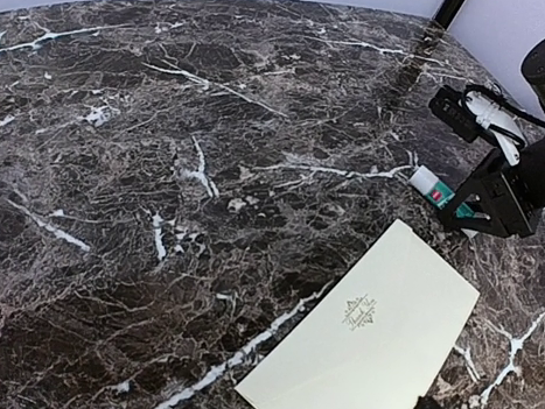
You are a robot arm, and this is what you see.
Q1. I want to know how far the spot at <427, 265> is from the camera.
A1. Looking through the camera, the spot at <427, 265> is about 34.1 cm away.

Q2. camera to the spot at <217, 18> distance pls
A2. From where the picture was taken, the spot at <217, 18> is about 50.4 cm away.

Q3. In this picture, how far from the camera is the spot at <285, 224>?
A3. Relative to the camera, the spot at <285, 224> sits at a depth of 33.0 cm.

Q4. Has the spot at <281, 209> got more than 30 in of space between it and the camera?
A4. no

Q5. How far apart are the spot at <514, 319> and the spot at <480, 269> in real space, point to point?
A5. Taking depth into account, the spot at <514, 319> and the spot at <480, 269> are 6.3 cm apart.

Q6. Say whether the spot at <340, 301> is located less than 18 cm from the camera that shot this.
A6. no

